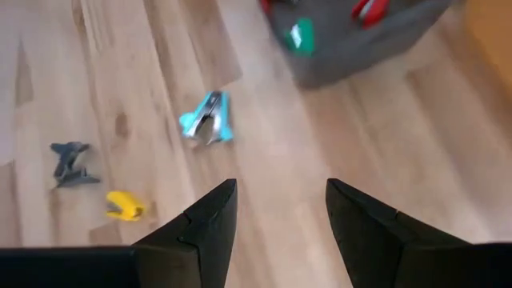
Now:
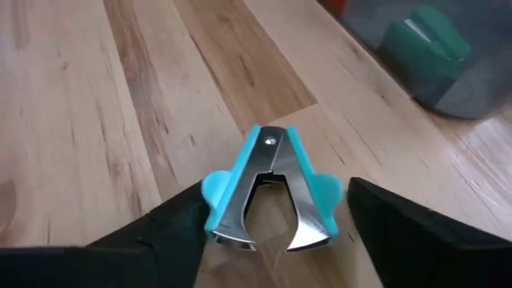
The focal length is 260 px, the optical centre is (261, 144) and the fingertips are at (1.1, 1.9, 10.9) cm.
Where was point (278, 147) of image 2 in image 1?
[214, 103]
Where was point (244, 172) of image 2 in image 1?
[198, 114]
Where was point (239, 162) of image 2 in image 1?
[198, 109]
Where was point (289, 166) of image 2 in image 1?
[215, 112]
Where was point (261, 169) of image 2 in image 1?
[205, 113]
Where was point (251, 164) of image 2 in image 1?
[202, 110]
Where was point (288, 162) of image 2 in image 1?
[217, 110]
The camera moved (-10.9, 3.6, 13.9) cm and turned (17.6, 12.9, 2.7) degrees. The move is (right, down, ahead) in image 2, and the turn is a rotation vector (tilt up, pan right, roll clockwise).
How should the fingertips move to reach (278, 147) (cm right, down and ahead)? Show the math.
Match in image 1: (214, 103)
Lens distortion: small
With the camera's turn undone = (214, 103) rotated by (-17.6, -12.9, -2.7) degrees = (149, 188)
Disparity in x = 149 - 278 = -129 px
Pixels from centre = 149 - 261 = -112 px
Depth = (focal length × move right - pixels from centre × move ahead) / disparity = (260 × (-10.9) - (-112) × 13.9) / (-129) = (-2834 - (-1556.8)) / (-129) = -1277.2 / (-129) = 9.9 cm
Right of the camera = (x - centre x) × depth / focal length = (278 - 261) × 9.9 / 260 = 0.6 cm
Down from the camera = (y - centre y) × depth / focal length = (147 - 144) × 9.9 / 260 = 0.1 cm
Offset = (right, down, depth) - fingertips = (0.6, 0.1, 9.9) - (1.1, 1.9, 10.9) = (-0.5, -1.8, -1.0) cm
Would the fingertips close on that exact spot? no
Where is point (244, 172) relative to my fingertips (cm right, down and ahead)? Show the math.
Match in image 1: (198, 114)
Lens distortion: small
With the camera's turn undone = (198, 114) rotated by (-17.6, -12.9, -2.7) degrees = (130, 201)
Disparity in x = 130 - 244 = -114 px
Pixels from centre = 130 - 261 = -131 px
Depth = (focal length × move right - pixels from centre × move ahead) / disparity = (260 × (-10.9) - (-131) × 13.9) / (-114) = (-2834 - (-1820.9)) / (-114) = -1013.1 / (-114) = 8.9 cm
Right of the camera = (x - centre x) × depth / focal length = (244 - 261) × 8.9 / 260 = -0.6 cm
Down from the camera = (y - centre y) × depth / focal length = (172 - 144) × 8.9 / 260 = 1.0 cm
Offset = (right, down, depth) - fingertips = (-0.6, 1.0, 8.9) - (1.1, 1.9, 10.9) = (-1.7, -0.9, -2.0) cm
Would the fingertips close on that exact spot? maybe
